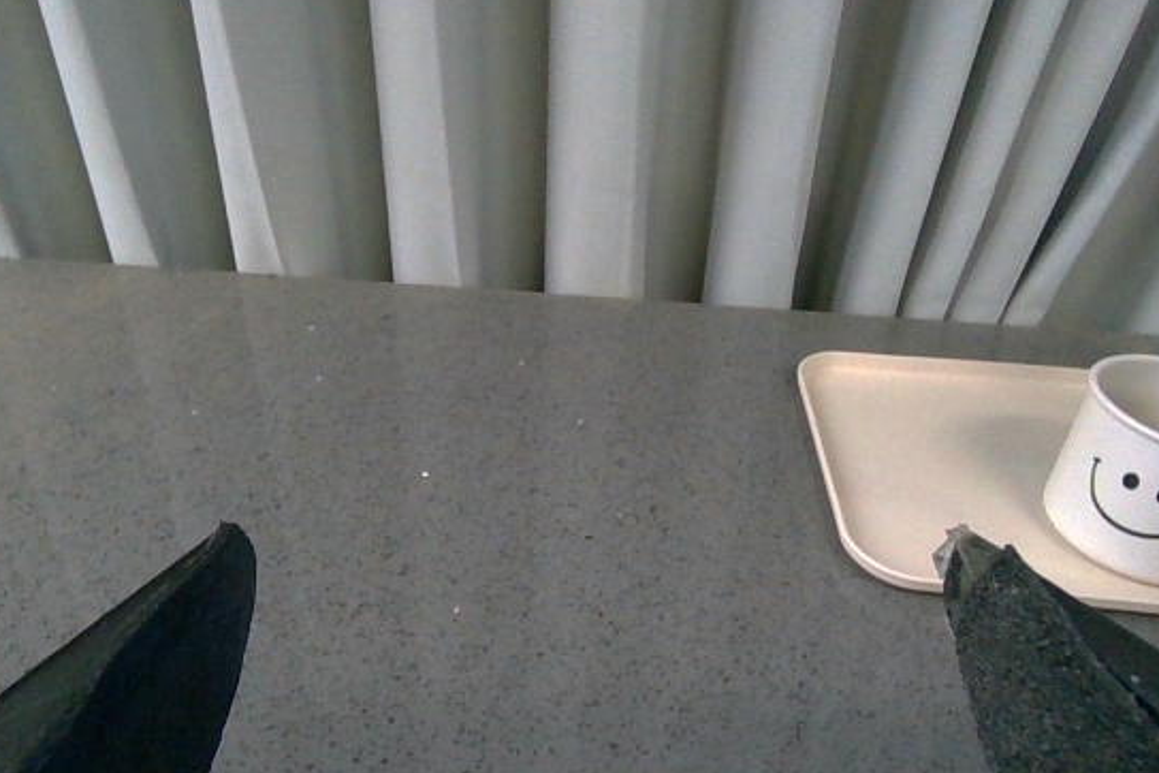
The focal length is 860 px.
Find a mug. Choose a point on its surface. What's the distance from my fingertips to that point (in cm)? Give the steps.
Where the fingertips would meet: pixel (589, 557), depth ≈ 10.2 cm
Mug: pixel (1121, 494), depth ≈ 41.5 cm
Forward = object depth - fingertip depth = 41.5 - 10.2 = 31.3 cm
Right of the fingertips ≈ 28.9 cm
Down from the fingertips ≈ 3.6 cm
Distance = sqrt(forward^2 + right^2 + down^2) = sqrt(31.3^2 + 28.9^2 + 3.6^2) = 42.8 cm
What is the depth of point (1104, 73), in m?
0.550
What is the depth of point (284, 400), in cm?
57.0
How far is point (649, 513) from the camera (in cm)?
47.2
